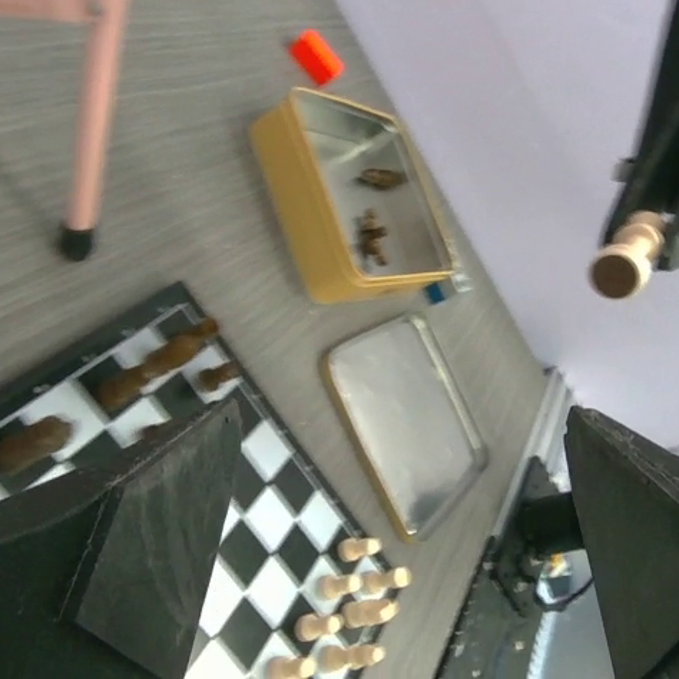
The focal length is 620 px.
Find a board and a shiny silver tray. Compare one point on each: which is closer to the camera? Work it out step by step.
Board: pixel (291, 520), depth ≈ 41.7 cm
Shiny silver tray: pixel (404, 413), depth ≈ 59.0 cm
Comparison: 41.7 < 59.0
Closer to the camera: board
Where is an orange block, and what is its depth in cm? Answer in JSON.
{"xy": [311, 52], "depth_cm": 65.1}
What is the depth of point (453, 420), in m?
0.655
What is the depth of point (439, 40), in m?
0.785
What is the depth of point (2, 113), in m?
0.370
